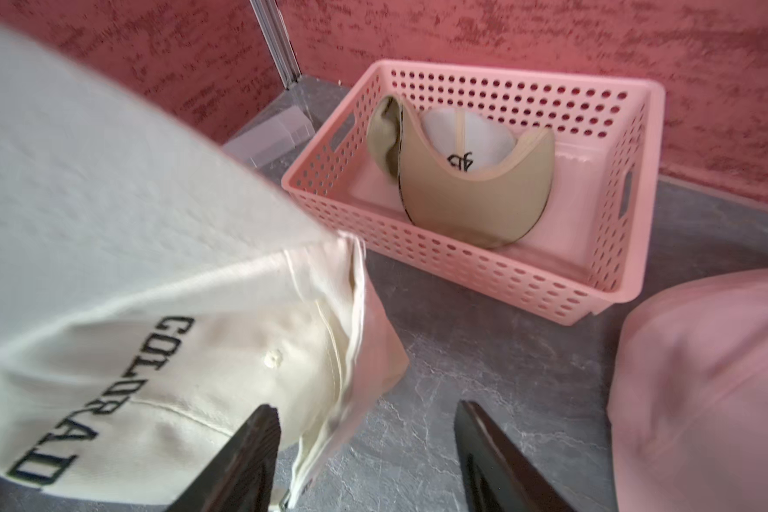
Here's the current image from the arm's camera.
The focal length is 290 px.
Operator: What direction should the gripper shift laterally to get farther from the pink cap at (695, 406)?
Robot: left
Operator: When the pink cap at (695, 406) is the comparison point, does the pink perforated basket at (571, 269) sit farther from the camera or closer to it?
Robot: farther
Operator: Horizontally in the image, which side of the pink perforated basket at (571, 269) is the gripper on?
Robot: left
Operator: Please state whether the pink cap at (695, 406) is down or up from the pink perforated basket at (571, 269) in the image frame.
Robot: down
